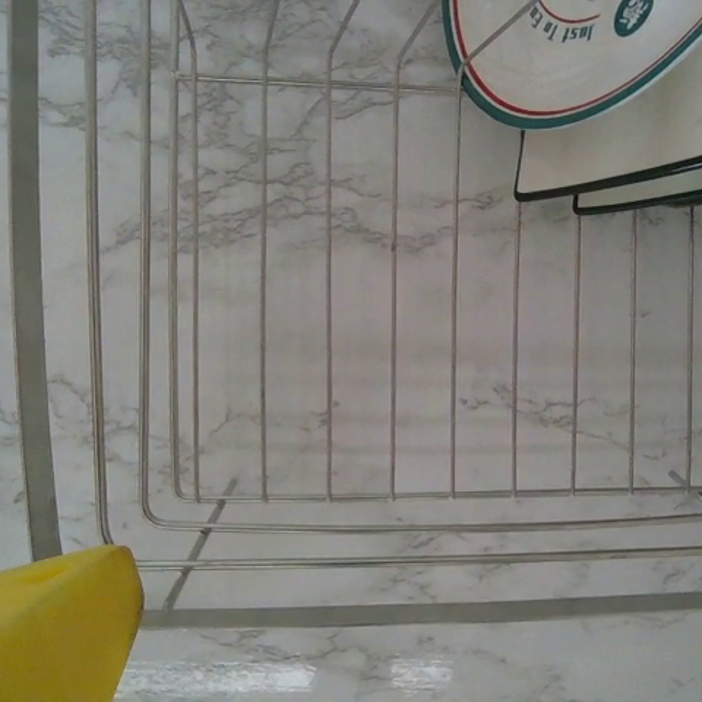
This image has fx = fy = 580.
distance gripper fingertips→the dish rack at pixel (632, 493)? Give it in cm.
Approx. 24.8 cm.
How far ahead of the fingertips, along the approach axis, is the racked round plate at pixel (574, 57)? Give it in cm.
Approx. 18.7 cm.
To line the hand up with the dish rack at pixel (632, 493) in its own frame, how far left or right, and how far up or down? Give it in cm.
Right: 11.1 cm, down: 12.6 cm.
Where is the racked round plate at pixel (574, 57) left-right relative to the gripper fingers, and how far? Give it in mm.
Right: 58 mm.
